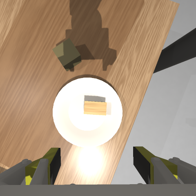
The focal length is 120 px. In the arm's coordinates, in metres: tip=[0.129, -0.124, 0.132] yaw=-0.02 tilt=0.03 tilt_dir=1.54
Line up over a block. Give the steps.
Block: at (95, 107)
Spot straight below the gripper: (90, 118)
Gap right in the image ≈ 0.014 m
Gap up in the image ≈ 0.035 m
Image right, in the arm's axes = (cos(yaw), sin(yaw)) = (cos(-0.02), sin(-0.02)) = (1.000, -0.020)
Image up, in the arm's axes = (-sin(yaw), cos(yaw)) = (0.020, 1.000)
Move = gap right × image right + gap up × image up = 0.014 × (1.000, -0.020) + 0.035 × (0.020, 1.000) = (0.015, 0.035) m
Target = tip + move = (0.129, -0.124) + (0.015, 0.035) = (0.144, -0.089) m
Distance to move = √(0.015² + 0.035²) = 0.038 m
Lined up before the move (within 0.02 m)? 0.038 ≥ 0.02, so no
